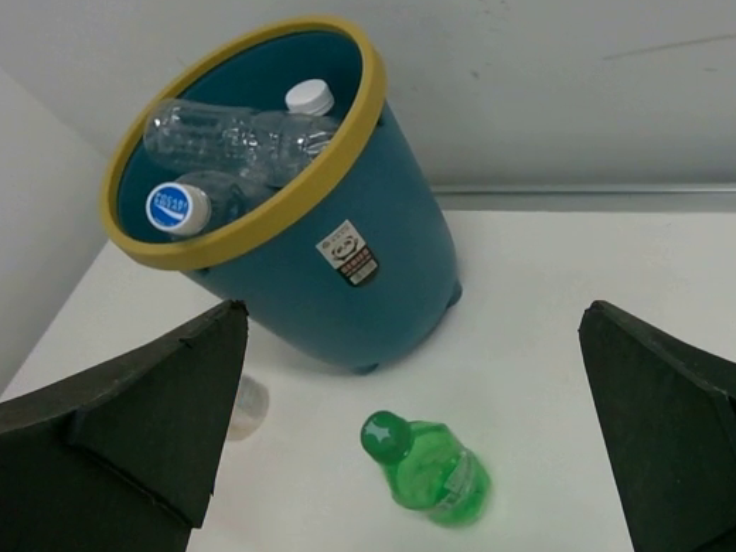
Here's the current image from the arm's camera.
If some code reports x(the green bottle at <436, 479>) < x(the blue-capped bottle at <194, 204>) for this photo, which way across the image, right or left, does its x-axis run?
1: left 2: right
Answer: 1
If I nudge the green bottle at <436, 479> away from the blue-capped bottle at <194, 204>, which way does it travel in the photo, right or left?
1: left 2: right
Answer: 2
